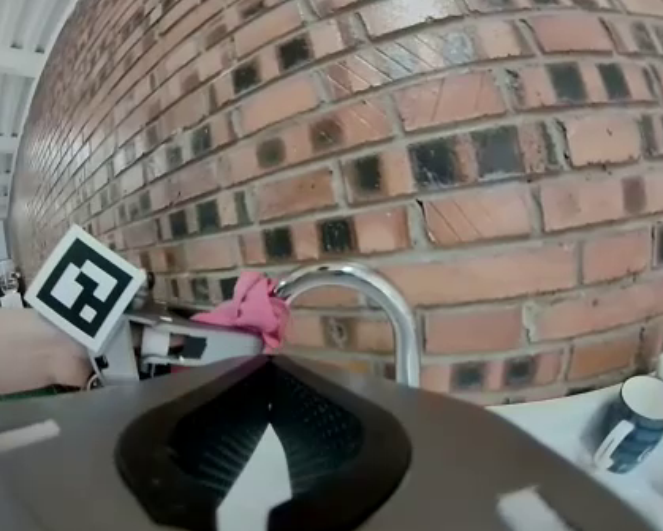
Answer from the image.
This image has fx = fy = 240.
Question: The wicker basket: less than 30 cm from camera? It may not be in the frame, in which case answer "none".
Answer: none

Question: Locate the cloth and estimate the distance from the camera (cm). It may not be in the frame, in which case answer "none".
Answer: (249, 304), 20 cm

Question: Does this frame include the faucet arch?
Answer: Yes

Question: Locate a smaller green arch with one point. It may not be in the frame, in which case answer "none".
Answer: none

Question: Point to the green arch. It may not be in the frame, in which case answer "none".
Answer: none

